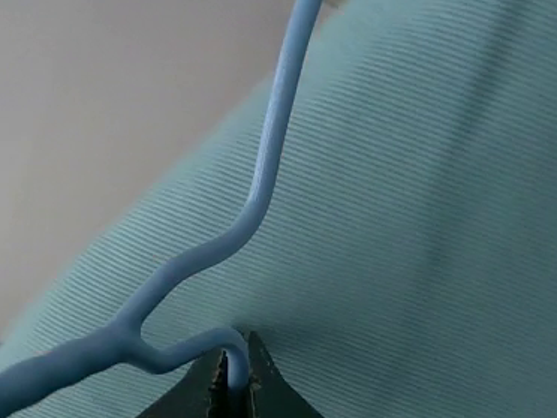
(1) How far away from the viewer does pixel (476, 171) sit? Round it.
Solution: Roughly 0.16 m.
(2) distance camera pixel (319, 351)
Round it.
Solution: About 0.16 m.
(3) Is pixel (452, 357) out past 0.093 m from the camera? Yes or no?
Solution: yes
(4) How far is pixel (357, 117) from where the picture was taken? Round it.
Solution: Roughly 0.15 m from the viewpoint.
(5) How far apart, point to point, are pixel (476, 171) and pixel (319, 351)? Round it.
Solution: roughly 0.06 m
(6) For the log: distance between pixel (253, 276) and pixel (425, 321)? Round it.
Solution: Around 0.05 m.
(7) Does pixel (348, 246) fall at a range of less than 0.1 m from the camera? Yes or no?
Solution: no
(8) Depth reading at pixel (253, 276)? Round it.
Solution: 0.15 m from the camera.
